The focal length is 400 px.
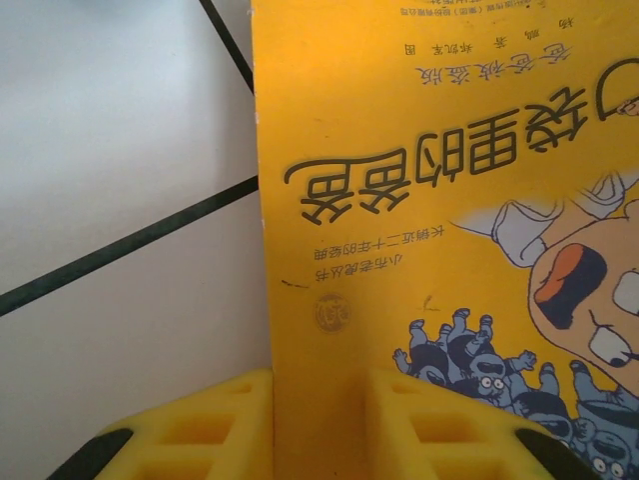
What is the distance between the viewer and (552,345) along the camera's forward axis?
0.107 metres

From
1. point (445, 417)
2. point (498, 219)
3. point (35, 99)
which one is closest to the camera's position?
point (445, 417)

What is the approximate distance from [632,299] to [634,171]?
0.128ft

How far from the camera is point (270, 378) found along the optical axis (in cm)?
8.4

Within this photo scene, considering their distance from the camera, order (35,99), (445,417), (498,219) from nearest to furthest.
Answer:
(445,417)
(35,99)
(498,219)

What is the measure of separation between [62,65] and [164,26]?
0.099ft

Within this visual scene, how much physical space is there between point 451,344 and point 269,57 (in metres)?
0.090

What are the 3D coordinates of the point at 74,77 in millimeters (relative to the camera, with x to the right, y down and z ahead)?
(-60, -41, 96)

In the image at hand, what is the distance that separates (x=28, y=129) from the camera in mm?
89

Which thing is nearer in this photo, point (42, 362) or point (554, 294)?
point (42, 362)

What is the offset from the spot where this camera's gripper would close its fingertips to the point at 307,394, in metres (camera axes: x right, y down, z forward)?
(-0.004, 0.001, -0.003)

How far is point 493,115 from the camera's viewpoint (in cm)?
11.8

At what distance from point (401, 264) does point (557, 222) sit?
50 mm

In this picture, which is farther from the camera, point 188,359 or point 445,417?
point 188,359

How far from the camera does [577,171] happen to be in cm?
11.8

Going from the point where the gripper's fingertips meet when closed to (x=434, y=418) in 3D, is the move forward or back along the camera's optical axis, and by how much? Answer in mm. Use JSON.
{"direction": "back", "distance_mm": 23}

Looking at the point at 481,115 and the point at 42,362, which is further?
the point at 481,115

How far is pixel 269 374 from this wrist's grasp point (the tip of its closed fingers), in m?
0.016

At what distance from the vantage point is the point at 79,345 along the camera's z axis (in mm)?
86

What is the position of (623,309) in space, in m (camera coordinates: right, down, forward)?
(0.086, 0.019, 0.111)

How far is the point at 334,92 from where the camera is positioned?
10.9 centimetres

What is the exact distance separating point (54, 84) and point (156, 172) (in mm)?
30

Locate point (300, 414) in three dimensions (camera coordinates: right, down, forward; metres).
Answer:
(-0.004, 0.039, 0.090)

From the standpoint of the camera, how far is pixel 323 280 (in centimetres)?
9.8

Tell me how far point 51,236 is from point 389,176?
8.4 centimetres

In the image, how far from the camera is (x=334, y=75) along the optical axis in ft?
0.363

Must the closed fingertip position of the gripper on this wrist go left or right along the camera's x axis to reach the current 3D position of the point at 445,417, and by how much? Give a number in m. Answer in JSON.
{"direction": "right", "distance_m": 0.022}
